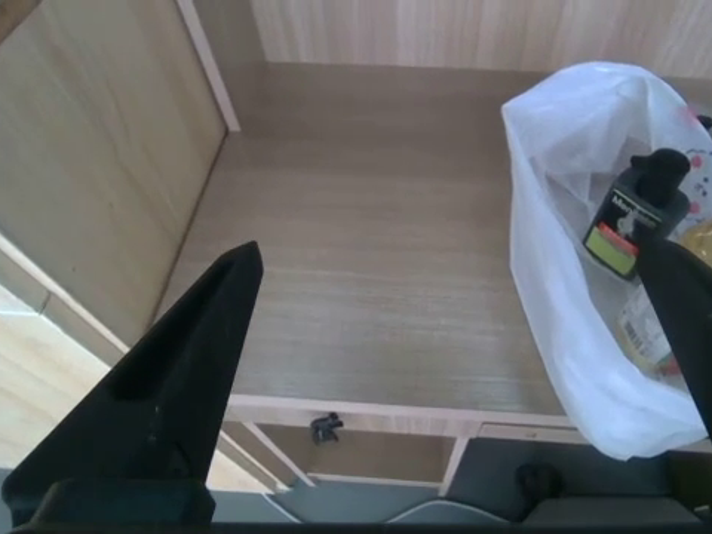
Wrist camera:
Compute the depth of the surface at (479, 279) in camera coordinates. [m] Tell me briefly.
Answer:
Maybe 0.464 m.
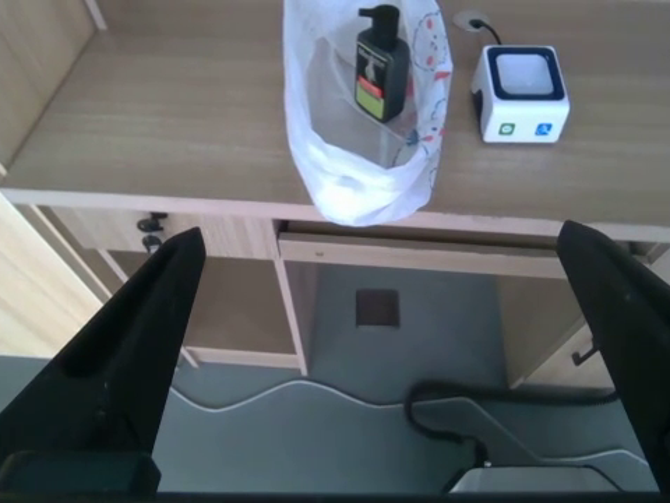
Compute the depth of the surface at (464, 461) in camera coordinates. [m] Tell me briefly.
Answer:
Maybe 1.015 m.
